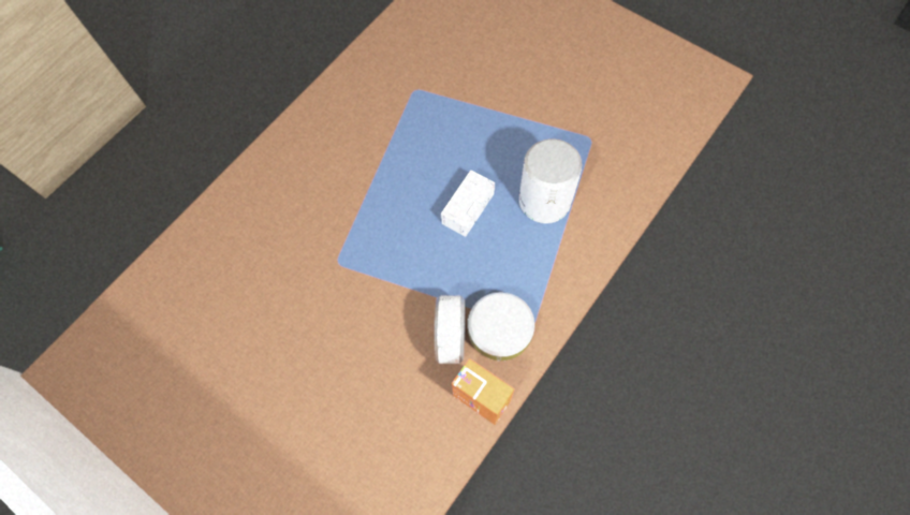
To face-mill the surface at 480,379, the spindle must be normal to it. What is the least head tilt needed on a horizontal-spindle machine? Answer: ~90°
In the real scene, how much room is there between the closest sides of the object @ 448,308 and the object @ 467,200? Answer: ~11 centimetres
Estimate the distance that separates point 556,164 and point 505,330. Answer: ~22 centimetres
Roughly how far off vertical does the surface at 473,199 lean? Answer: ~89°
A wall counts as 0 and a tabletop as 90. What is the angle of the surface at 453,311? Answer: ~75°
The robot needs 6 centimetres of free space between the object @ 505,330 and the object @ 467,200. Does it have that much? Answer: yes
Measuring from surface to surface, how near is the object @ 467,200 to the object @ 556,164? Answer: ~4 centimetres
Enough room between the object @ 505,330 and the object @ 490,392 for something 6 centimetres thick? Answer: no
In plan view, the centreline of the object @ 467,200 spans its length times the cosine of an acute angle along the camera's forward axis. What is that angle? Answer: ~35°
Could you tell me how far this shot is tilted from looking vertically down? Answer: ~22°
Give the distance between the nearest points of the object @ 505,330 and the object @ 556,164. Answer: ~12 centimetres
